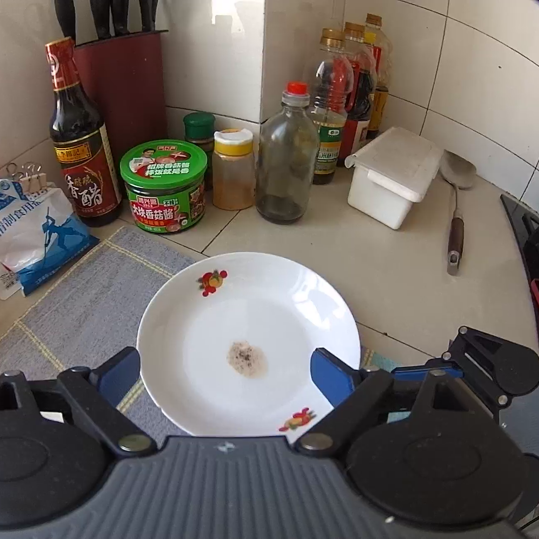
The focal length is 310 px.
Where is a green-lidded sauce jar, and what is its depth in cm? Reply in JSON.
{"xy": [165, 187], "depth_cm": 31.2}
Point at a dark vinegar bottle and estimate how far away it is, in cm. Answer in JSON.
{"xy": [80, 141], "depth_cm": 28.8}
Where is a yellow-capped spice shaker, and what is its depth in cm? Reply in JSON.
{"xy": [234, 170], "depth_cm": 35.9}
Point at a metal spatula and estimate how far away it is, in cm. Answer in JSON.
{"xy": [455, 207], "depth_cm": 40.4}
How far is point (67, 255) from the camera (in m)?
0.321
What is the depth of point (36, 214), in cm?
29.9
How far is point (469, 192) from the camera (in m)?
0.482
